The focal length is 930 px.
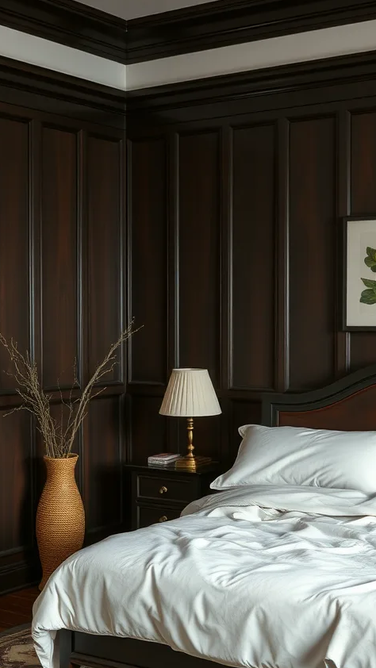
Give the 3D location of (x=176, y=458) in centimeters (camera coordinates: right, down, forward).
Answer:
(-7, 71, 531)

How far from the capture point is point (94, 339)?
18.2 ft

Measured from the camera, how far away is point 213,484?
14.9 ft

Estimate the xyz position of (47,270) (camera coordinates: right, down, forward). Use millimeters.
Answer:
(-781, -356, 5178)

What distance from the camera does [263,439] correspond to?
462 cm

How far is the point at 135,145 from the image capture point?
5754 mm

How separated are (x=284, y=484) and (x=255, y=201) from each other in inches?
68.0

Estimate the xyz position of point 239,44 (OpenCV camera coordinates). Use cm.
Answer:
(29, -161, 518)

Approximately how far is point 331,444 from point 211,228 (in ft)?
5.34

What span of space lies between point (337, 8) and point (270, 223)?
45.9 inches

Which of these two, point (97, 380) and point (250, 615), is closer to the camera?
point (250, 615)

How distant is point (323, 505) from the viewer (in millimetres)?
3994

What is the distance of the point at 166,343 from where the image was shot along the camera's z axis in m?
5.60

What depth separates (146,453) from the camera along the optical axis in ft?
18.7

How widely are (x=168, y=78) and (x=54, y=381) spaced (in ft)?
6.25

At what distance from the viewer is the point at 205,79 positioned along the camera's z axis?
5.30m

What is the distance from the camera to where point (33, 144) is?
506 centimetres

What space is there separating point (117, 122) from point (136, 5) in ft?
2.59

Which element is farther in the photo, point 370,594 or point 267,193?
point 267,193

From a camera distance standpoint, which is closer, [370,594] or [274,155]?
[370,594]

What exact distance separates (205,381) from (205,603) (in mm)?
2071
